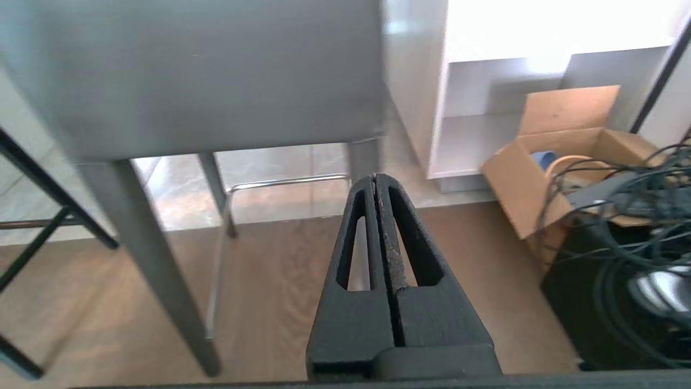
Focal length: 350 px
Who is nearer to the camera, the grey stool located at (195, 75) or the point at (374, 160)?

grey stool located at (195, 75)

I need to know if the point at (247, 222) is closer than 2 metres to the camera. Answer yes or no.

yes

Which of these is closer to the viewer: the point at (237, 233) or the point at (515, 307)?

point at (515, 307)

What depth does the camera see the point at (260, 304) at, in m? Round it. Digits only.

0.87

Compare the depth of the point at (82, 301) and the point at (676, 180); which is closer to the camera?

point at (676, 180)

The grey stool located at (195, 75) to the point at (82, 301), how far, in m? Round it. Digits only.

0.86

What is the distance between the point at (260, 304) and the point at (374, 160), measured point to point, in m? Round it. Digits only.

0.59

